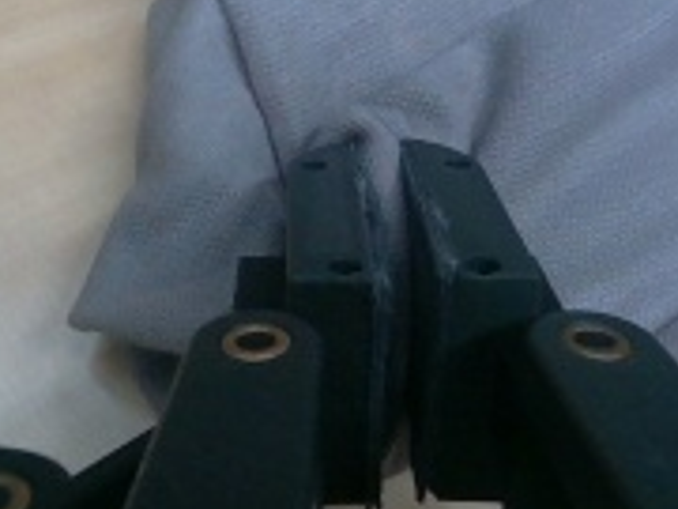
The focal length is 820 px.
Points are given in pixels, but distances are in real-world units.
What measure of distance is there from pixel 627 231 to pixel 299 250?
47mm

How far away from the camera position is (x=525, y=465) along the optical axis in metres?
0.08

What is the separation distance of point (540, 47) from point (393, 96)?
0.02 meters

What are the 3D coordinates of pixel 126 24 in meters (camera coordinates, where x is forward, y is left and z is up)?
(0.136, 0.036, 0.039)

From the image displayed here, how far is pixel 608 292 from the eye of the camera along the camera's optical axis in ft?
0.34

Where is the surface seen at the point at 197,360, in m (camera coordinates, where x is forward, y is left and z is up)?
(0.070, 0.012, -0.009)

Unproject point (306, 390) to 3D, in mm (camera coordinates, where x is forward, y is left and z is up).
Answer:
(67, 3, -11)

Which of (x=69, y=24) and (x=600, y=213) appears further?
(x=69, y=24)

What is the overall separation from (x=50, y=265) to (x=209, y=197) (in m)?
0.03

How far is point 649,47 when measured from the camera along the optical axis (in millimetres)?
121

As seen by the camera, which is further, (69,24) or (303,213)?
(69,24)

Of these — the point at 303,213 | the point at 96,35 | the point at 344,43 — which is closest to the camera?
the point at 303,213

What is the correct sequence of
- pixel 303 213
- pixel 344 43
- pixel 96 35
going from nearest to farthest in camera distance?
pixel 303 213, pixel 344 43, pixel 96 35

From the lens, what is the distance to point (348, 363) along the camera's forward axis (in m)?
0.08

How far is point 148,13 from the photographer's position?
0.449 feet

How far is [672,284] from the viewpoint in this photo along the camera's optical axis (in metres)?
0.10

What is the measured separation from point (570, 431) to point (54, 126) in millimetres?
94

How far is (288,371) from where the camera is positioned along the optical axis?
0.227 ft

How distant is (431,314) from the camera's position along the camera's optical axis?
8.1 centimetres

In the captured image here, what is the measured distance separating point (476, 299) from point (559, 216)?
0.03 metres

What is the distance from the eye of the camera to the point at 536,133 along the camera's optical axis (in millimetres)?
111
